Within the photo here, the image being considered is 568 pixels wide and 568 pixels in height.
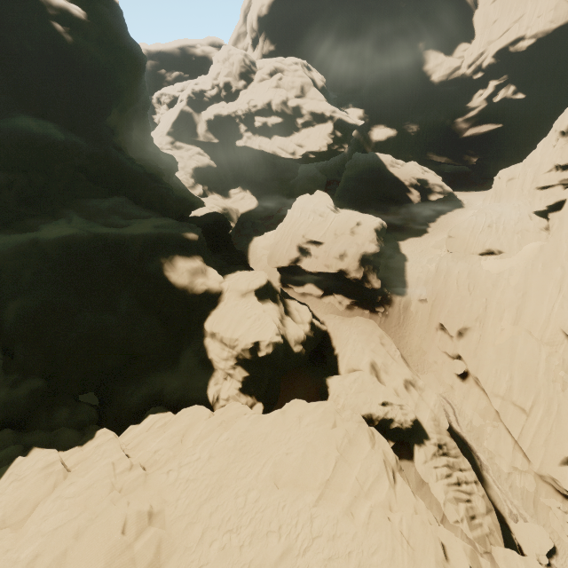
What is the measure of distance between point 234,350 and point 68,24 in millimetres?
34021

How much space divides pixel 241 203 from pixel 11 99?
108 feet

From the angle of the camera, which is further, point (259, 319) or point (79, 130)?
point (79, 130)

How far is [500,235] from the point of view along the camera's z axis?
34.4 m

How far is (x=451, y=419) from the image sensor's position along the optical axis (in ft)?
84.8

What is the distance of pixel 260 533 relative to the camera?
11.5 m

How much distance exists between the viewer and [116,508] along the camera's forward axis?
11297mm

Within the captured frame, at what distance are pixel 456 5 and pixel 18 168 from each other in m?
95.7

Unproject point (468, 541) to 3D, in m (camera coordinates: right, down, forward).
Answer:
(10.62, 14.87, 16.38)

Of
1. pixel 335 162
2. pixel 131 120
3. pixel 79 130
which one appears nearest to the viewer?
pixel 79 130

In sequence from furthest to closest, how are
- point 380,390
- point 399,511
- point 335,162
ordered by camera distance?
point 335,162 > point 380,390 > point 399,511

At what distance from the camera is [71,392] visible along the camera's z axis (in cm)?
1814

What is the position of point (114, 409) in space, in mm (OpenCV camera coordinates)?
(-11618, 8630, 19516)

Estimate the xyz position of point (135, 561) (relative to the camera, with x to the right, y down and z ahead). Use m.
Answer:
(-5.50, 10.25, 10.50)

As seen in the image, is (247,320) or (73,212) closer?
(247,320)

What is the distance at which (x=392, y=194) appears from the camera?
169 ft

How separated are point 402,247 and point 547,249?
58.2ft

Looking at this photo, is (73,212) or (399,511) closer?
(399,511)

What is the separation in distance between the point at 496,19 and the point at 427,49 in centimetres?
1400

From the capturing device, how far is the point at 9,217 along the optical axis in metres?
21.6

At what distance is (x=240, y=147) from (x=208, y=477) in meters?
55.0

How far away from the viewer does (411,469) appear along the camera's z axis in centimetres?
1859

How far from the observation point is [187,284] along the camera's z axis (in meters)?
22.5
